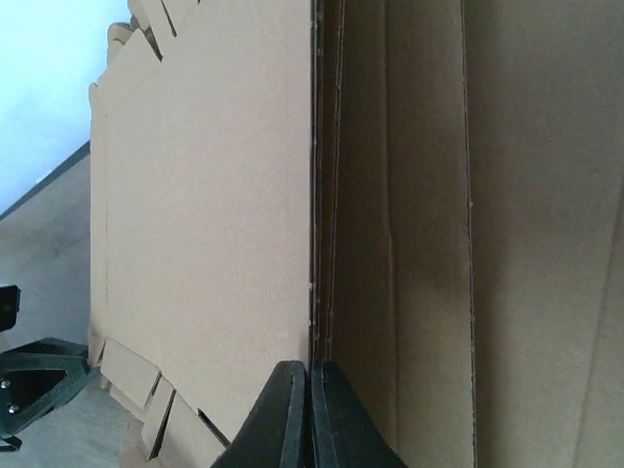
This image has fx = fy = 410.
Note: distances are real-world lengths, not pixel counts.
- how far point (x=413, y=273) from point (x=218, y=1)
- distance from point (x=413, y=273) to point (x=218, y=1) is roughly 0.166m
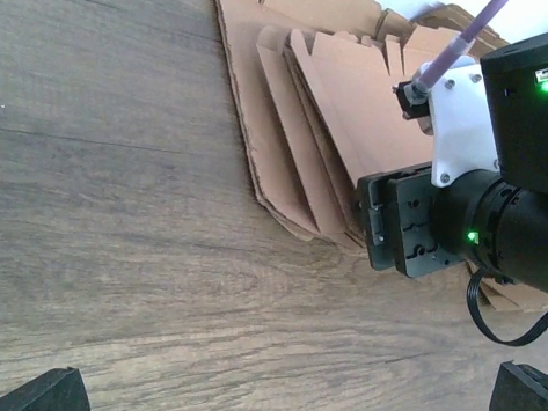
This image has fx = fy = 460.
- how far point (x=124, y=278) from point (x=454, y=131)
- distance from point (x=124, y=278) to point (x=454, y=131) is roughly 0.221m
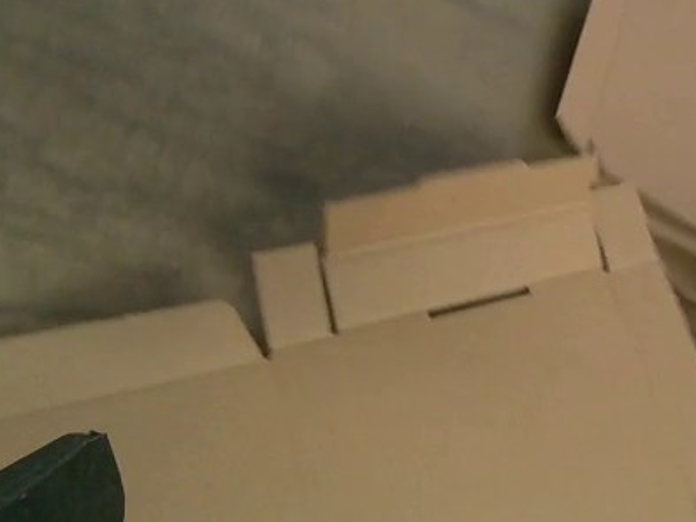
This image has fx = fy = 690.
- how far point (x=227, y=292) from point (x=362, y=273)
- distance from point (x=227, y=292) to point (x=362, y=273) is roughly 0.067m
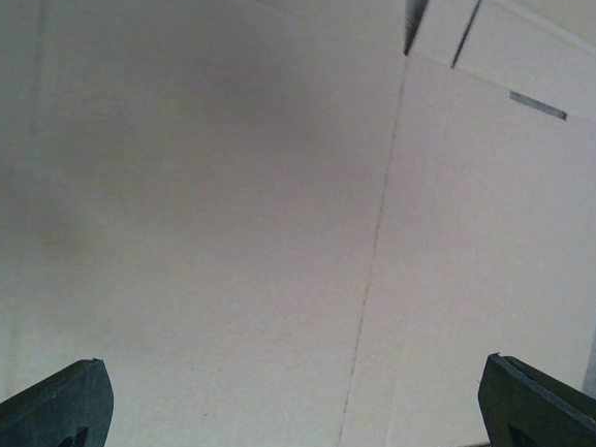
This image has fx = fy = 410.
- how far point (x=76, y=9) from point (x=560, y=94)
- distance from point (x=76, y=9) to point (x=560, y=94) is roughly 0.239m
